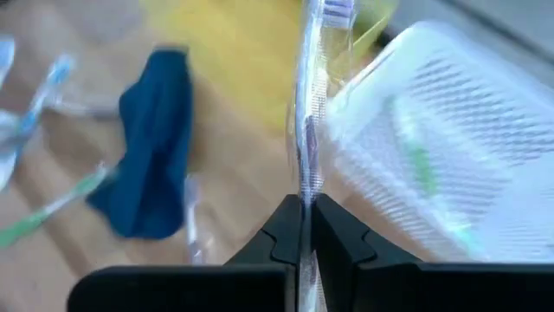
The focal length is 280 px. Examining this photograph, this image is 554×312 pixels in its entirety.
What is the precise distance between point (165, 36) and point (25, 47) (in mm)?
175

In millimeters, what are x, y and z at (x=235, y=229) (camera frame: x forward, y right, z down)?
(273, -46, 71)

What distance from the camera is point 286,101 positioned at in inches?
12.67

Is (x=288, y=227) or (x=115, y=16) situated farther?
(x=115, y=16)

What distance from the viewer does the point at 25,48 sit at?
0.349 m

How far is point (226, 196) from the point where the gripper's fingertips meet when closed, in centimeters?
18.9

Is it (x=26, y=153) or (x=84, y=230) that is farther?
(x=26, y=153)

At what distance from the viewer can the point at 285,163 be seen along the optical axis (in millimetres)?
297

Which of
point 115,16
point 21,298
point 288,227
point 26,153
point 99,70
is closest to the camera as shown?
point 288,227

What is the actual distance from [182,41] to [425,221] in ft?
1.141

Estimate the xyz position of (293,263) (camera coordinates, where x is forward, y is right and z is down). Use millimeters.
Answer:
(57, 2, 22)

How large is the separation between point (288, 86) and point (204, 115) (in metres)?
0.103

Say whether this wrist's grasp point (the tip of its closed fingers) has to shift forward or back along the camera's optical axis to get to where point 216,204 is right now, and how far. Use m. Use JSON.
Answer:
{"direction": "forward", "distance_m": 0.172}

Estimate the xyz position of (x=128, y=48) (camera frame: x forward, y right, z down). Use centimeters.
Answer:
(35.0, -19.4, -13.6)

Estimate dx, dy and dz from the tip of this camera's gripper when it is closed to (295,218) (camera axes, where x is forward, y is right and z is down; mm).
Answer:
(-29, -7, 0)

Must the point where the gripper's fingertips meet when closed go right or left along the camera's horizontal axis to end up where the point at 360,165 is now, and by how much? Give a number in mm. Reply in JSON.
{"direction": "right", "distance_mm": 71}

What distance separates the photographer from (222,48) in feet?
1.145

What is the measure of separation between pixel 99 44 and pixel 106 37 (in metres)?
0.013

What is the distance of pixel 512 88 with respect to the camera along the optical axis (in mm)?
241

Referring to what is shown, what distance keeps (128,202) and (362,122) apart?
0.250 meters

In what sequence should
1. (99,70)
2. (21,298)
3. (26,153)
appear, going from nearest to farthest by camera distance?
(21,298) < (26,153) < (99,70)

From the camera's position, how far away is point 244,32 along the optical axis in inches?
14.12

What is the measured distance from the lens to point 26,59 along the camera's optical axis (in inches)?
13.48

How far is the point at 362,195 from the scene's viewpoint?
284 millimetres

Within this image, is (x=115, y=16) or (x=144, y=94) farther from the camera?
(x=115, y=16)

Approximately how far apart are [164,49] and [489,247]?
38.0cm

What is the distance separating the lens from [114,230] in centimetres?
26.9
